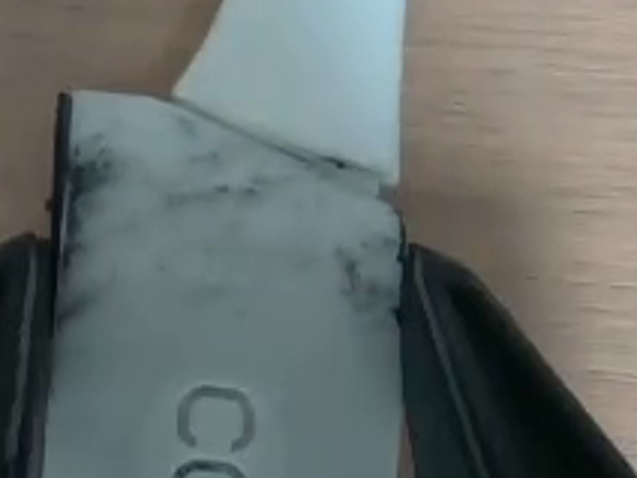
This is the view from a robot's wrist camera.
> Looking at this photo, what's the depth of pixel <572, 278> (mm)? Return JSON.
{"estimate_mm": 149}
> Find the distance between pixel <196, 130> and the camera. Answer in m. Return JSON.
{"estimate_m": 0.13}
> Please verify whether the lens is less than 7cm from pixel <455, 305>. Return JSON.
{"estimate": false}
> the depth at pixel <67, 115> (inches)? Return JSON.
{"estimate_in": 5}
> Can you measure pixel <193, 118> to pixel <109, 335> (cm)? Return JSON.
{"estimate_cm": 3}
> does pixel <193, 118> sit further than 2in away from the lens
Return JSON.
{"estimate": true}
